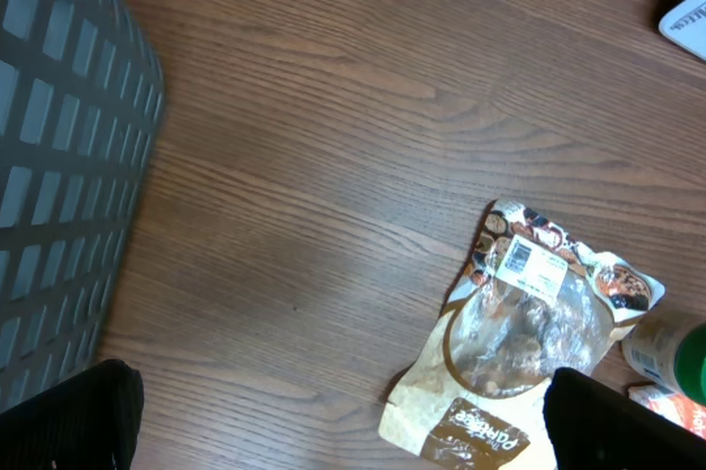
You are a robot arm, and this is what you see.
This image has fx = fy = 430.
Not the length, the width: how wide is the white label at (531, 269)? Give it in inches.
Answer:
2.0
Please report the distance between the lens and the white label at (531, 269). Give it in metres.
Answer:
0.347
